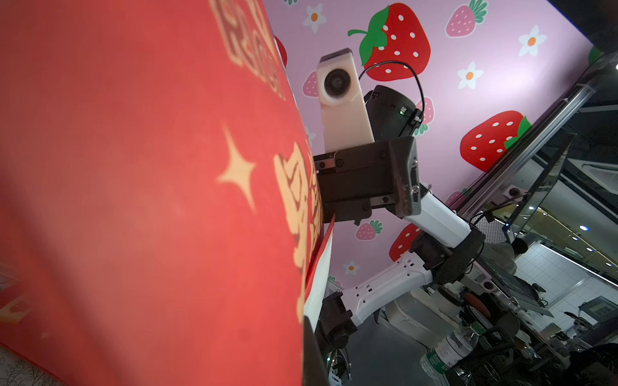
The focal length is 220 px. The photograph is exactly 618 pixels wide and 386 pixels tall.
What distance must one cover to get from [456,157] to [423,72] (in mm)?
238

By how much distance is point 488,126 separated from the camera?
580mm

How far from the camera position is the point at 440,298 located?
78.6cm

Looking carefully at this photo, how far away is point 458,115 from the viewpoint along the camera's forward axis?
1.915 feet

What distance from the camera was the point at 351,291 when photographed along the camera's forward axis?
49.9cm

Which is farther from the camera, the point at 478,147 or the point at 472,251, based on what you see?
the point at 478,147

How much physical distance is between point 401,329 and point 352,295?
0.431 meters

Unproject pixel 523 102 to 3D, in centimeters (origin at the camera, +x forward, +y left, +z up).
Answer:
(55.3, -56.8, 23.6)

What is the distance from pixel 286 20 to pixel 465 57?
0.474m

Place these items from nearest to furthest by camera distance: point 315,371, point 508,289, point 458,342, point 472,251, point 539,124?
point 315,371, point 472,251, point 508,289, point 539,124, point 458,342

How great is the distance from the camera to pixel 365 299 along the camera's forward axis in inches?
18.75

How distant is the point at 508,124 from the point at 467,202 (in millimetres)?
213

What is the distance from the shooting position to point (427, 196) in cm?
33.7

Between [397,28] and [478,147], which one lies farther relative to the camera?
[478,147]

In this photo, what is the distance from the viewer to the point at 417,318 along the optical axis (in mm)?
750

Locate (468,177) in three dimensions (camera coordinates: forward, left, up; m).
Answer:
(0.626, -0.484, 0.062)

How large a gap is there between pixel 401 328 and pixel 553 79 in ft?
2.595

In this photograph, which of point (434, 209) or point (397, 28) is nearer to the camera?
point (434, 209)

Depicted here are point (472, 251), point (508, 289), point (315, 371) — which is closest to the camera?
point (315, 371)

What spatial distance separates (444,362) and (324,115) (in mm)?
789

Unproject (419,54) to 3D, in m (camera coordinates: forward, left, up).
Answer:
(0.559, -0.305, 0.353)

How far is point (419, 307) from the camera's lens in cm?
73.9

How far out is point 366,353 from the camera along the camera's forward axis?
1.963ft
